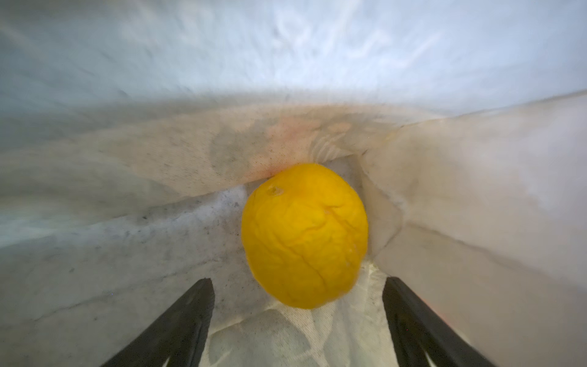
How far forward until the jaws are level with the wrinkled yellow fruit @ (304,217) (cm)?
~1.4 centimetres
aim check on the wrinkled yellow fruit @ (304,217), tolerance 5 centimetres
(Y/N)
Y
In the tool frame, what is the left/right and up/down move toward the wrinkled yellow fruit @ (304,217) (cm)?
right: 0.5 centimetres, then up: 2.9 centimetres
